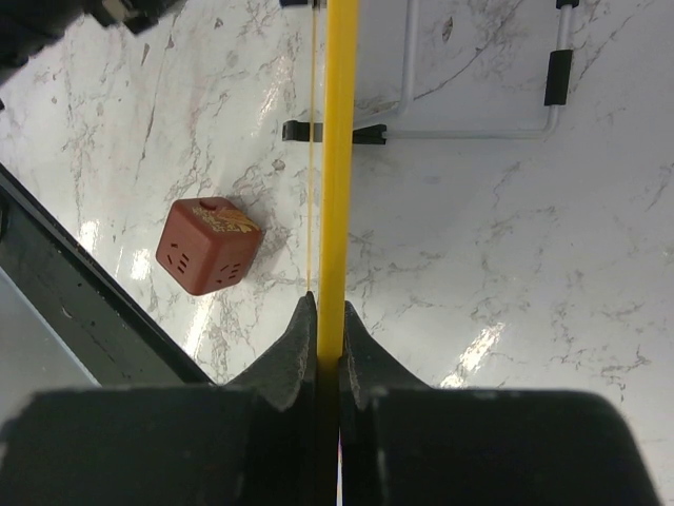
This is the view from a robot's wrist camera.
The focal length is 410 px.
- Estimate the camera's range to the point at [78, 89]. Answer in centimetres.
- 45.0 cm
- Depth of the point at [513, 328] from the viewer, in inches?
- 10.0 in
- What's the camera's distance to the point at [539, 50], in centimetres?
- 22.2 cm
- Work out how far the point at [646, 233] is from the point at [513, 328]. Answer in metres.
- 0.087 m
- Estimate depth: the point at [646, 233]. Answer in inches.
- 8.3 in
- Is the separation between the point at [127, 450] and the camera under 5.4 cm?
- yes
